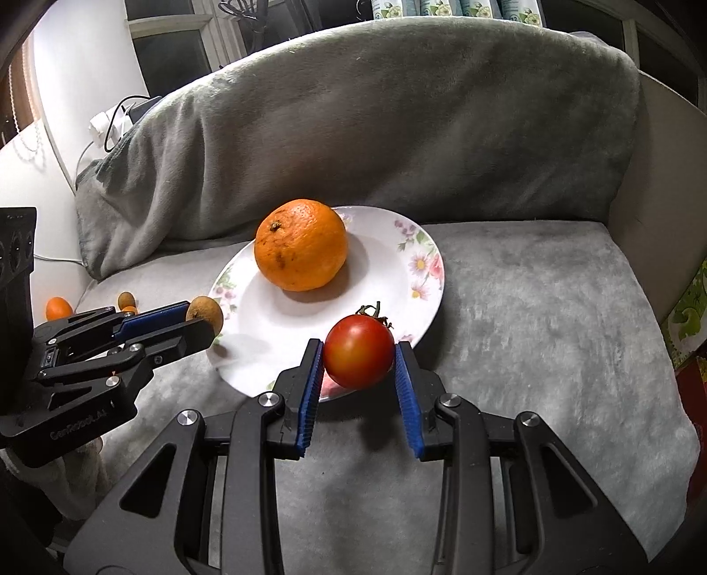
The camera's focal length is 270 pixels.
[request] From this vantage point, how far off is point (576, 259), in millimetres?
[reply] around 179 mm
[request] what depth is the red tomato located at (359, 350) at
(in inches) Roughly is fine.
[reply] around 4 in
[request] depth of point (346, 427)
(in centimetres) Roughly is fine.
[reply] around 14 cm
